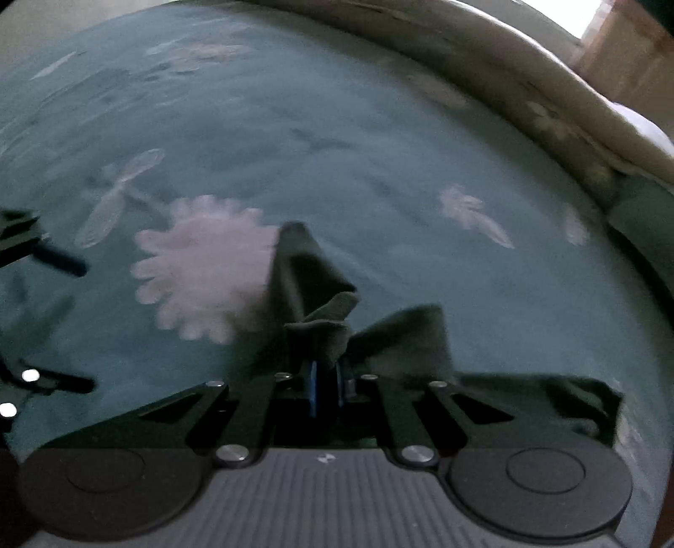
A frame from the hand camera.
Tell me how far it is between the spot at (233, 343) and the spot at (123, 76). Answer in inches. 20.7 inches.
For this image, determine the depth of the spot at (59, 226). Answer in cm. 23.4 centimeters.
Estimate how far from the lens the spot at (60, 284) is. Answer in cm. 21.1 centimeters.
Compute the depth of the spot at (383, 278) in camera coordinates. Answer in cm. 28.9 centimeters.
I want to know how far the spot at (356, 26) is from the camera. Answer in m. 0.641 meters.
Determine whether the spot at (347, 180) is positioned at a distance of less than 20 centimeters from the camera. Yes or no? No.
